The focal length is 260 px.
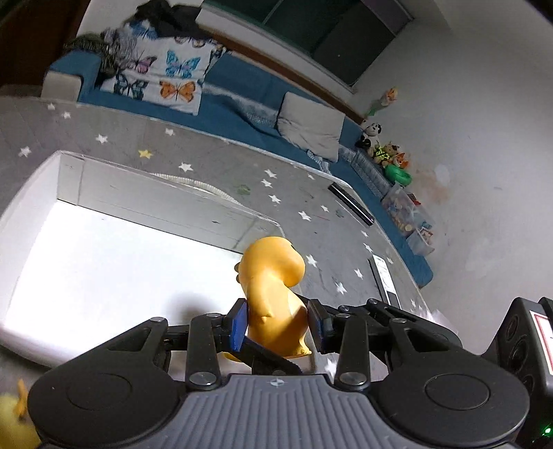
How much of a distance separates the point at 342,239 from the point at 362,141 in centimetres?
213.9

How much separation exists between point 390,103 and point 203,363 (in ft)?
9.517

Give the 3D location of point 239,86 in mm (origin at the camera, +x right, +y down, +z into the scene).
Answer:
(-283, -1123, 1583)

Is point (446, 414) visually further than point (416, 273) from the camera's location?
No

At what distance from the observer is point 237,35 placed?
165.7 centimetres

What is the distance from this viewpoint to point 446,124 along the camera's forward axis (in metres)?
1.786

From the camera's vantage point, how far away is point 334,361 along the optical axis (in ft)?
1.033

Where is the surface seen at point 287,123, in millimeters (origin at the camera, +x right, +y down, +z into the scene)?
(67, -929, 1847)

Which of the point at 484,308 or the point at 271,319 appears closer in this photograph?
the point at 271,319

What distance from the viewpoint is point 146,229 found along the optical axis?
0.275 m

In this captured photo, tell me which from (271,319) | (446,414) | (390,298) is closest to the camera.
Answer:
(446,414)

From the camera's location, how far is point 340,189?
2.307 feet

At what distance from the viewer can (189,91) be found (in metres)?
1.224

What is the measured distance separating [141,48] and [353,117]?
225.6cm

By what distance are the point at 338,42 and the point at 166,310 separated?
3.077 metres

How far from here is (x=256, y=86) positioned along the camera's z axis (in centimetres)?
163.8

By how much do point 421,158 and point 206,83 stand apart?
1.901m

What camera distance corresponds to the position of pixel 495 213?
1.459 m

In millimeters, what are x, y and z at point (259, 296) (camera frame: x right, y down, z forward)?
(-11, 31, 148)

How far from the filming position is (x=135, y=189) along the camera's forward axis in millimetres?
239

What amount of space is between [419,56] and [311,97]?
58.11 inches

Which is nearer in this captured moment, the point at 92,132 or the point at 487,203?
the point at 92,132

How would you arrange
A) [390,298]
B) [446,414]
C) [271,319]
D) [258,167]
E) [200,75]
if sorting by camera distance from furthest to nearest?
[200,75], [258,167], [390,298], [271,319], [446,414]
